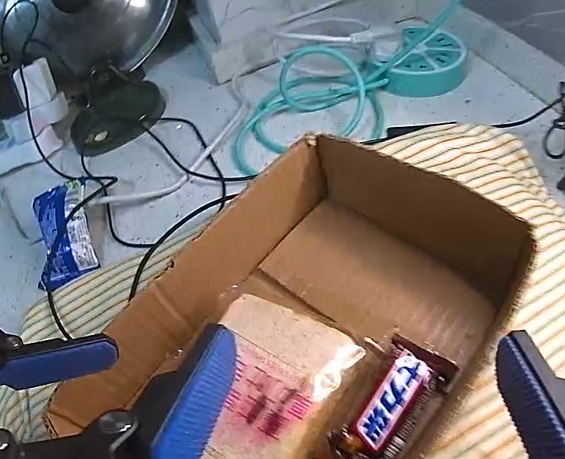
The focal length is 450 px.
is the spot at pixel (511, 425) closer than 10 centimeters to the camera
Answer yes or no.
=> no
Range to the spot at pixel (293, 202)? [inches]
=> 12.3 inches
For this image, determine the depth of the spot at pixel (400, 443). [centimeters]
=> 20.9 centimeters
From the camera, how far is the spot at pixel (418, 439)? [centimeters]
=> 21.1 centimeters
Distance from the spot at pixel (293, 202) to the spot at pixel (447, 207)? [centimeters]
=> 10.7 centimeters
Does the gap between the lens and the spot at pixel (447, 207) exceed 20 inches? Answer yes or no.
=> no
